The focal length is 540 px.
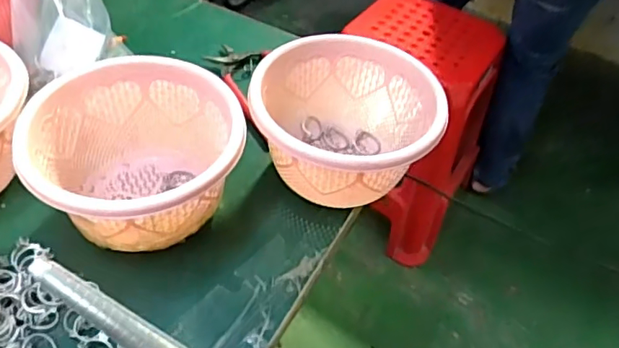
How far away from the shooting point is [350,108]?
49.3 cm

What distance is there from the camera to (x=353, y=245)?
4.076 feet

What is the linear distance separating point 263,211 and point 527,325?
986 mm

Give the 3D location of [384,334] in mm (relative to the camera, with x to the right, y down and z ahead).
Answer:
(160, 343, 1154)

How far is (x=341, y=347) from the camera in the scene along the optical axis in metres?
1.11

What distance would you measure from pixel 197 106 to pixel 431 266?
3.367 ft

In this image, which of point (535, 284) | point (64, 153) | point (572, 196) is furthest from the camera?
point (572, 196)

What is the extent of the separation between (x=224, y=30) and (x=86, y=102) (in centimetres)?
23.2

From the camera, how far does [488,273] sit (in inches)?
49.30

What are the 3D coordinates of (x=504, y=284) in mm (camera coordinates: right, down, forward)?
(450, 254, 1244)

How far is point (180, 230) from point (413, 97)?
0.22 m

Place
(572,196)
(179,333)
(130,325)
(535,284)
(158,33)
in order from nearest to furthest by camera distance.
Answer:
(130,325), (179,333), (158,33), (535,284), (572,196)

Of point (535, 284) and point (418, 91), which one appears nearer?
point (418, 91)

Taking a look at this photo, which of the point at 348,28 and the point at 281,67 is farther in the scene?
the point at 348,28

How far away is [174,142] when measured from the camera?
17.91 inches

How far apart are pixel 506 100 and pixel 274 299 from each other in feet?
3.12

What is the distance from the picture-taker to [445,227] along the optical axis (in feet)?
4.25

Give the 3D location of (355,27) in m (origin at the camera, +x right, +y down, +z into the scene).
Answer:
(0.093, -0.297, 1.097)

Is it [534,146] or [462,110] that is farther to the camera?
[534,146]

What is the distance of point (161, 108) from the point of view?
442 mm

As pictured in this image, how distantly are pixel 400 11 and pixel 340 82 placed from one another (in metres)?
0.72

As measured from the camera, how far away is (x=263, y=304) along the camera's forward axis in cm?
38.3

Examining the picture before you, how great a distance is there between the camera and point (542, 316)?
1206 mm
